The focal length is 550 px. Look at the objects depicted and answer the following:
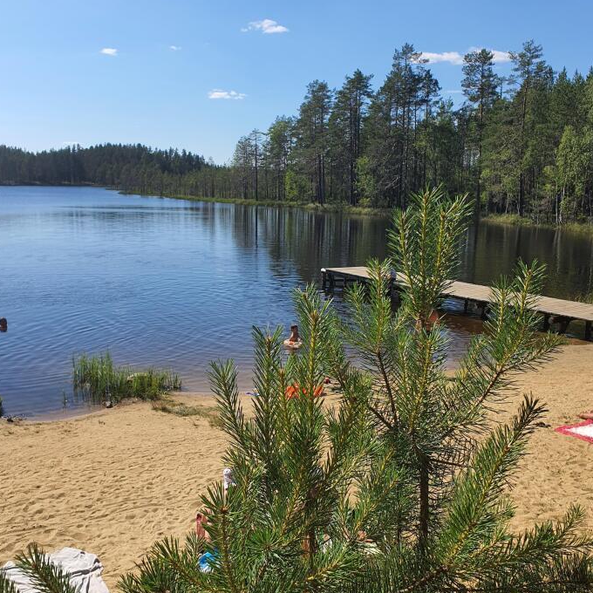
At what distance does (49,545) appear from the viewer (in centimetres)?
761

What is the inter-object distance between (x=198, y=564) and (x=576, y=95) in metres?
74.4

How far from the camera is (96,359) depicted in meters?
17.3

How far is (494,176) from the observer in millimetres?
70477

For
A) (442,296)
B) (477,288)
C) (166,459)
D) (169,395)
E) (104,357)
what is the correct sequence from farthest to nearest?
(477,288), (104,357), (169,395), (166,459), (442,296)

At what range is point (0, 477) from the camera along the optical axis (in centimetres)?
994

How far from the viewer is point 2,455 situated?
11075 mm

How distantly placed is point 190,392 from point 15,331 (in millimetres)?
10132

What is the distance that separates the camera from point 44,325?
23104 mm

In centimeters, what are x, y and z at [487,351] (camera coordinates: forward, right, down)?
(215, 75, 21)

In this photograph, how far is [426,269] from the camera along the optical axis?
6.84ft

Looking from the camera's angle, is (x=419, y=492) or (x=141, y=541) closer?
(x=419, y=492)

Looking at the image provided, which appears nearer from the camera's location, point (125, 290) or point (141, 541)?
point (141, 541)

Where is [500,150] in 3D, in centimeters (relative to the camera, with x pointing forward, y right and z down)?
(6963, 2591, -1849)

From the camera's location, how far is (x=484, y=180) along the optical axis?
241 feet

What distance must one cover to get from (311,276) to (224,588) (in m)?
34.1

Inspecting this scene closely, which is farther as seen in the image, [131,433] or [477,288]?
[477,288]

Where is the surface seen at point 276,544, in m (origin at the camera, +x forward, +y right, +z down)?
(1.58, -0.06, 0.72)

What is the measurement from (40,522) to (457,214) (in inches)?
333

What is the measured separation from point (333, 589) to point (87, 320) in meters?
24.3

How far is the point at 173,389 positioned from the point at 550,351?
50.3ft

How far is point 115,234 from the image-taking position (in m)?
59.6

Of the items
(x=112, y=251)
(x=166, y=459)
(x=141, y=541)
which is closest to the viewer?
(x=141, y=541)
